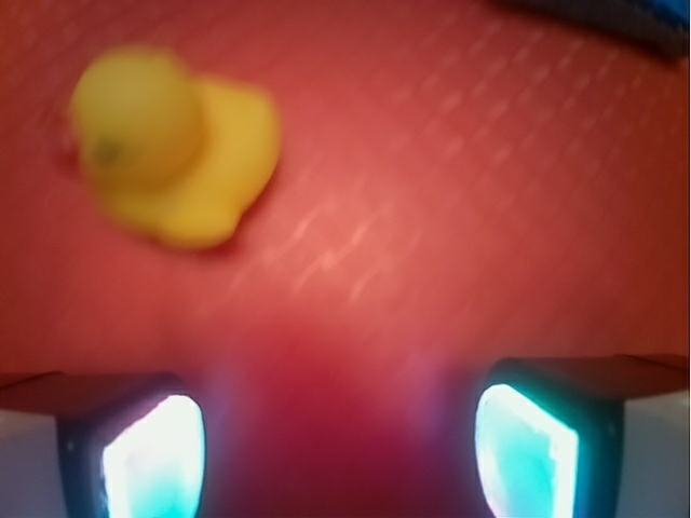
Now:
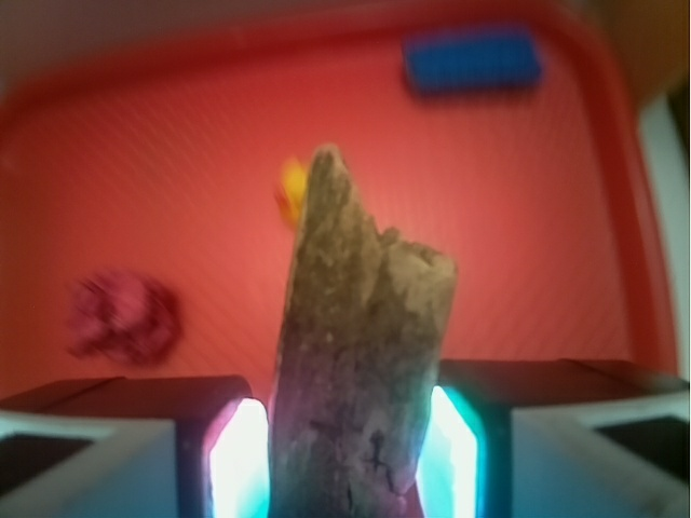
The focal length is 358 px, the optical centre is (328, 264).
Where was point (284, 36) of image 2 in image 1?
out of view
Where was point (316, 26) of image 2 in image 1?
out of view
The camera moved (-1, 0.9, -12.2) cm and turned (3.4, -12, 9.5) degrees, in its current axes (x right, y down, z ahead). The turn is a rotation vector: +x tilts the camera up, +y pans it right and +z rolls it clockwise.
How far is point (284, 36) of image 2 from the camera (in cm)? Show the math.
In image 1: out of view, so can't triangulate
Estimated depth ≈ 20.1 cm
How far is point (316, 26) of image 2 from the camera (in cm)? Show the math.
In image 1: out of view, so can't triangulate
Estimated depth ≈ 20.0 cm
